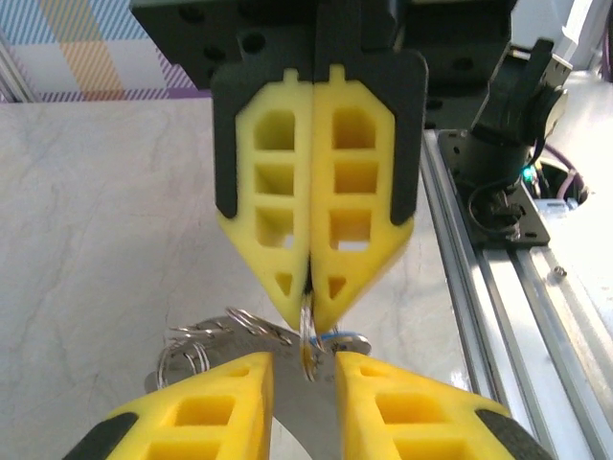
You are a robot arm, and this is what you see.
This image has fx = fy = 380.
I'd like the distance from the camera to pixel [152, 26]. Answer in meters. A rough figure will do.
Approximately 0.10 meters.

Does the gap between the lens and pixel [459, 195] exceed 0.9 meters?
No.

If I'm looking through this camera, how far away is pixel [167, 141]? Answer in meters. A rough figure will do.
Approximately 0.53 meters.

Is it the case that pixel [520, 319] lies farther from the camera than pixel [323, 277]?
Yes.

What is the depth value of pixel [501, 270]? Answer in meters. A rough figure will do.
Approximately 0.33 meters.

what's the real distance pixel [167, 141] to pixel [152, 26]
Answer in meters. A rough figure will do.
Approximately 0.46 meters.

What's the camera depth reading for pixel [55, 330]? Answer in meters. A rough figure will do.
Approximately 0.32 meters.

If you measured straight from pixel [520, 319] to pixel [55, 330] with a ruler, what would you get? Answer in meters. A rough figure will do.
Approximately 0.39 meters.

